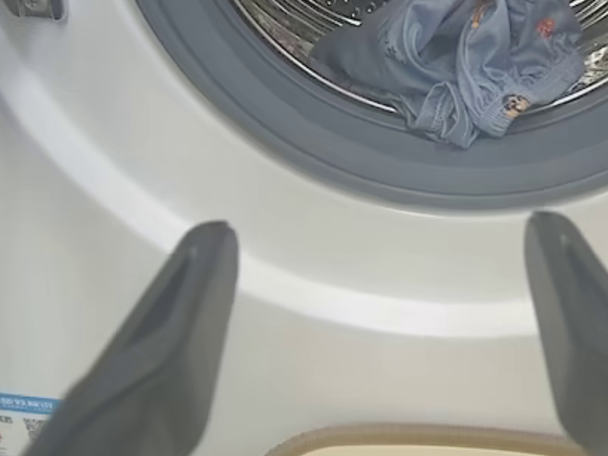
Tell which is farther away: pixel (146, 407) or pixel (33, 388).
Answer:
pixel (33, 388)
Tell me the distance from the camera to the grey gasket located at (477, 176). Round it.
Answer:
0.38 m
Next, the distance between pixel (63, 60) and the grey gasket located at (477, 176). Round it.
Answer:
0.21 m
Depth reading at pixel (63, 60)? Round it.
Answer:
0.36 m
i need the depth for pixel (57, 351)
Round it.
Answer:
0.46 m
